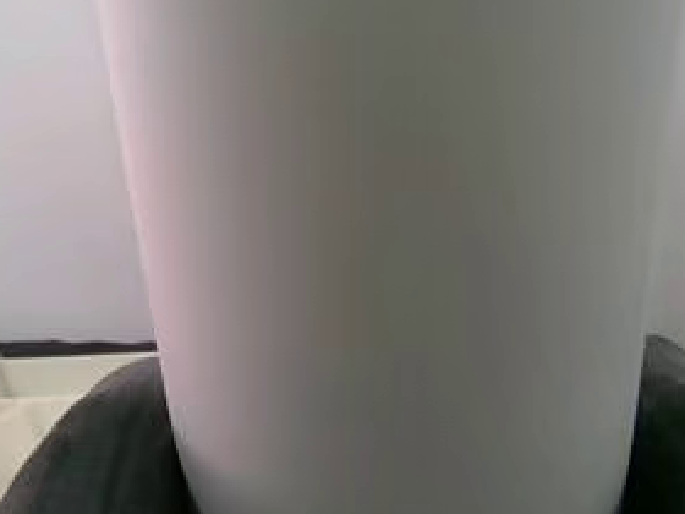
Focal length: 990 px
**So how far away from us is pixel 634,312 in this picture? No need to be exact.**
7 cm

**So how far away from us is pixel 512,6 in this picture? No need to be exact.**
6 cm

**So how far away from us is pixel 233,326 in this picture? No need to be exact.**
6 cm

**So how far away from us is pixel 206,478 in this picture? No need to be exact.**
7 cm

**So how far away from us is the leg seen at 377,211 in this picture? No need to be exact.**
6 cm

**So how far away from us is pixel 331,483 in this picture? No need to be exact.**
6 cm

